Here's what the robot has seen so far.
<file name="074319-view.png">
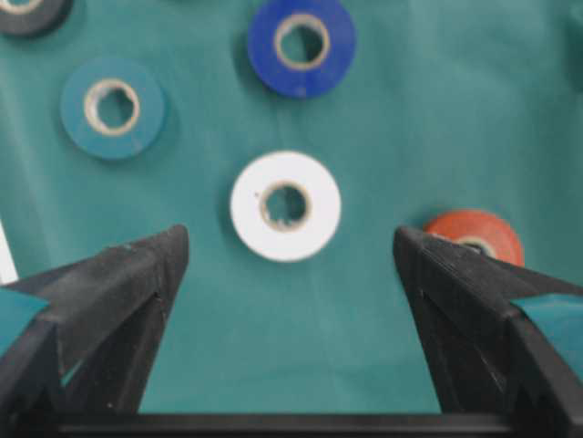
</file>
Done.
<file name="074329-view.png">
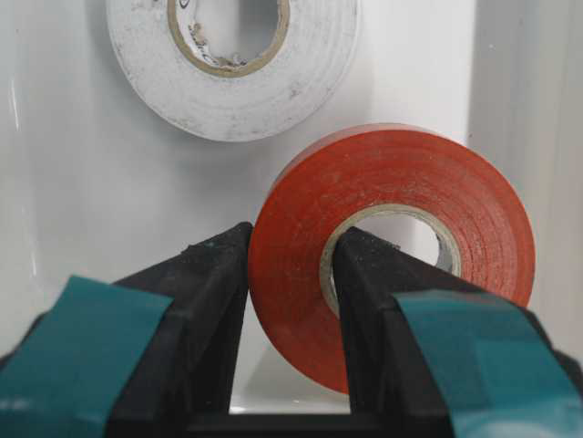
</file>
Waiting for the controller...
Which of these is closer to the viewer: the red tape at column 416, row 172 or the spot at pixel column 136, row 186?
The red tape at column 416, row 172
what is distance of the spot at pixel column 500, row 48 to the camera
Approx. 18.0 cm
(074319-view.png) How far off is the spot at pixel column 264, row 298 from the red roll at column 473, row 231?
Approx. 15.9 cm
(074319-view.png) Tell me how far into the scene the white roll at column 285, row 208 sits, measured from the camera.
Approx. 42.9 cm
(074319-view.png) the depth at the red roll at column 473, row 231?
Approx. 41.1 cm
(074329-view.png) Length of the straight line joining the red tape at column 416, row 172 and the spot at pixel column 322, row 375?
Approx. 5.2 cm
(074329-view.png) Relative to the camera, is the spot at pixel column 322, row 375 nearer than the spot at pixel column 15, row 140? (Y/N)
Y
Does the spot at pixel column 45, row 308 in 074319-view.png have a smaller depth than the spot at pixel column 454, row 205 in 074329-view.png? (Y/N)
Y
